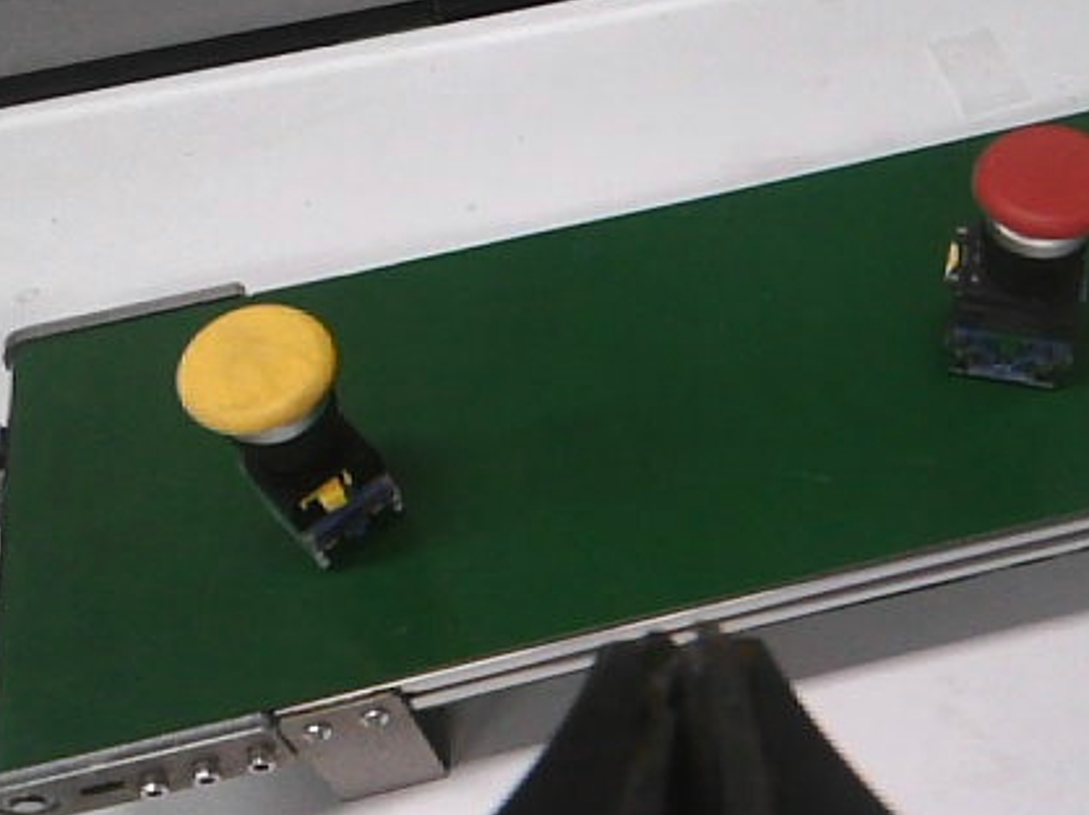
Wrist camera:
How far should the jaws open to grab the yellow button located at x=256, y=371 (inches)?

I'd put it at 1.5 inches.

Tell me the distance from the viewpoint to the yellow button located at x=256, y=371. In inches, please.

Roughly 12.3 inches from the viewpoint.

